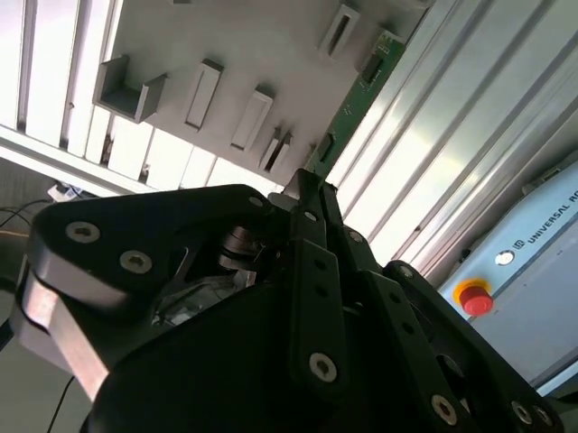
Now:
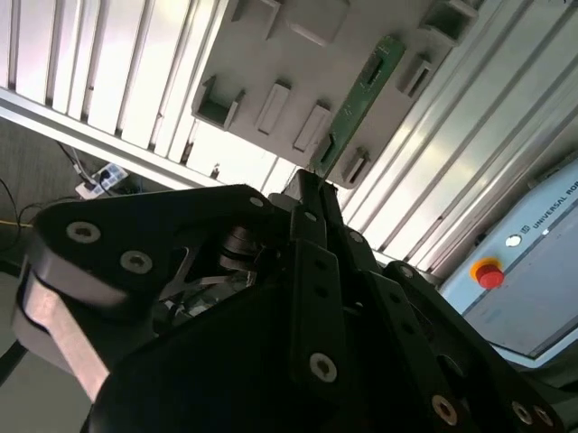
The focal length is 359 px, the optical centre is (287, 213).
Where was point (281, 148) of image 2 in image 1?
[217, 145]
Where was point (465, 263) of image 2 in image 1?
[446, 285]
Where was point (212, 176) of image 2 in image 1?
[141, 179]
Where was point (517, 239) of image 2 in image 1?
[509, 256]
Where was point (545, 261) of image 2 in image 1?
[543, 281]
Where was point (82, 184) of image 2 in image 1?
[54, 187]
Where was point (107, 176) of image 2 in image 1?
hidden
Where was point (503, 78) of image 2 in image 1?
[489, 55]
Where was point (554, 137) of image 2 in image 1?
[553, 131]
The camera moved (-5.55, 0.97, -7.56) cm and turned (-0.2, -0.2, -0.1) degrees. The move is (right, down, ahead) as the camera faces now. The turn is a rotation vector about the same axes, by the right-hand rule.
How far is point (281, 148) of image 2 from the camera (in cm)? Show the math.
Match in image 1: (217, 145)
Lens distortion: small
Corrected for the turn = (217, 145) rotated by (0.2, 0.2, 0.1) degrees = (218, 144)
Shift in x = 218 - 281 = -63 px
Pixels from centre = 218 - 287 = -69 px
Depth = (focal length × move right - pixels from centre × move ahead) / shift = (359 × (-5.55) - (-69) × (-7.56)) / (-63) = (-1992.45 - 521.64) / (-63) = -2514.09 / (-63) = 39.9 cm
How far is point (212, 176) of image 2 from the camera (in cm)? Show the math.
Match in image 1: (141, 179)
Lens distortion: small
Corrected for the turn = (141, 179) rotated by (0.2, 0.2, 0.1) degrees = (142, 178)
Shift in x = 142 - 212 = -70 px
Pixels from centre = 142 - 287 = -145 px
Depth = (focal length × move right - pixels from centre × move ahead) / shift = (359 × (-5.55) - (-145) × (-7.56)) / (-70) = (-1992.45 - 1096.2) / (-70) = -3088.65 / (-70) = 44.1 cm
